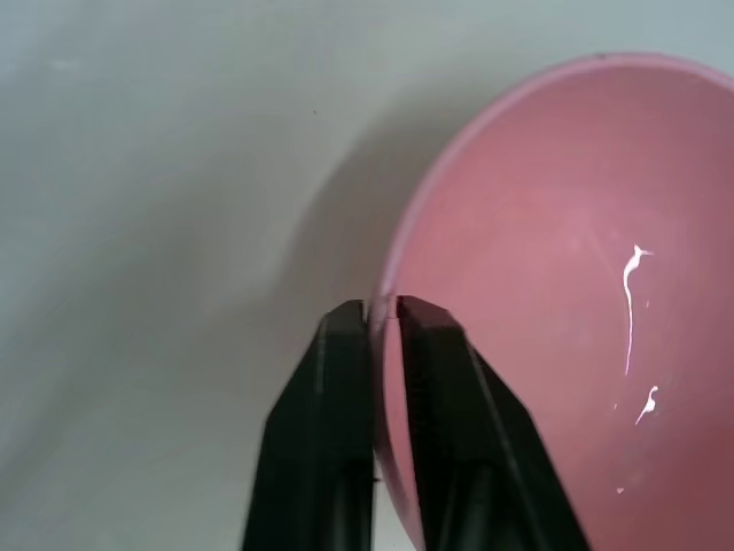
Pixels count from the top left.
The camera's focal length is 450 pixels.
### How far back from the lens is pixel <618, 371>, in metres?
About 0.148 m.

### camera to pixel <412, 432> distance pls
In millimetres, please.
The depth is 72 mm.

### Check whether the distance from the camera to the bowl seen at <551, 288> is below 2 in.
No.

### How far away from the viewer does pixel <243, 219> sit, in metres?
It's about 0.149 m away.

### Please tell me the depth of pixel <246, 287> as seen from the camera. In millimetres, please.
Close to 147 mm.

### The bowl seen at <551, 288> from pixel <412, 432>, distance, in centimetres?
It comes to 8.6 cm.

